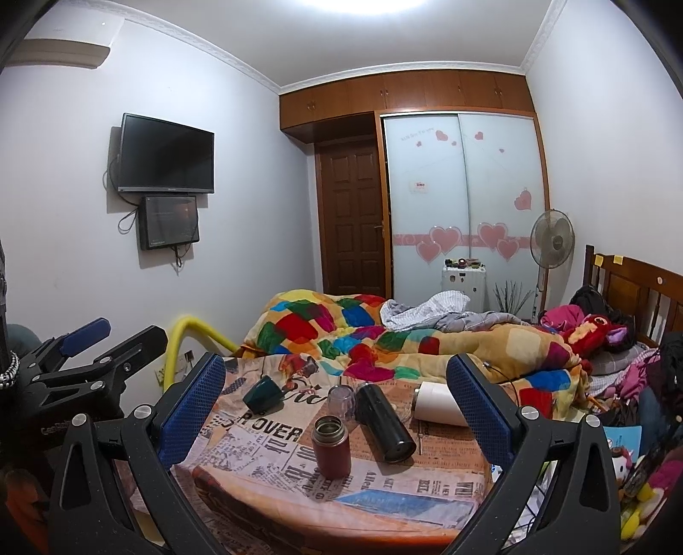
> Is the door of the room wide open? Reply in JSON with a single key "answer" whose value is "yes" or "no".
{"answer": "no"}
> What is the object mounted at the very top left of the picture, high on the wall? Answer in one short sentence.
It is a white air conditioner.
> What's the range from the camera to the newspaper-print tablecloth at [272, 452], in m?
0.44
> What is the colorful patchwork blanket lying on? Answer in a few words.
On the bed.
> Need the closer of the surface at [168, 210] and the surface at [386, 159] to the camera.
surface at [168, 210]
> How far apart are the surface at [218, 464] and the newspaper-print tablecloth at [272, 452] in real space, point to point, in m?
0.12
